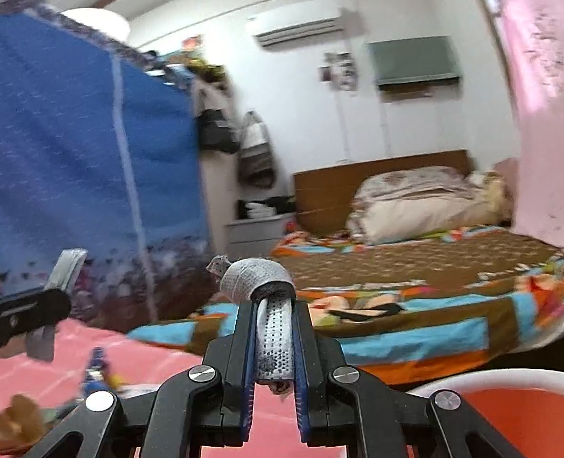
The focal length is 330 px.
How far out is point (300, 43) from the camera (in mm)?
2568

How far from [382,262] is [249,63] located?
221.2cm

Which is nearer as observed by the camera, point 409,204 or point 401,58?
point 409,204

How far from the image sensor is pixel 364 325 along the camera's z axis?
1.976ft

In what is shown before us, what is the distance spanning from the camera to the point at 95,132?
1.144 metres

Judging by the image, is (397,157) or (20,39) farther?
(397,157)

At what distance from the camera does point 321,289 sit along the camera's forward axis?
3.510 feet

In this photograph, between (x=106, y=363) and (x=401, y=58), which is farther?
(x=401, y=58)

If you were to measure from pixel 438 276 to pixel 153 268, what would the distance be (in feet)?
3.796

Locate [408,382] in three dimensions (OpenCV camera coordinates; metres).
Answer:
(0.226, 0.272, 0.513)

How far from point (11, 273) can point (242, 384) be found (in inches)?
40.76

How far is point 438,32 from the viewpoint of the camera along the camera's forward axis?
224.4cm

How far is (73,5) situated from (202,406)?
4.168m

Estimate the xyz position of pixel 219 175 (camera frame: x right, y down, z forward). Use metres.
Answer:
(-0.452, -0.390, 2.367)

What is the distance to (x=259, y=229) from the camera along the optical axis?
7.608 feet

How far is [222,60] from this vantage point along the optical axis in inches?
109.08

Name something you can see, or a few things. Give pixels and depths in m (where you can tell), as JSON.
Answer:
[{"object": "tube", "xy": [70, 266]}, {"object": "crumpled white dotted wrapper", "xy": [272, 339], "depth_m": 0.104}, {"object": "bucket", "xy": [557, 430]}]

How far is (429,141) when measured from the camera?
238.3 cm
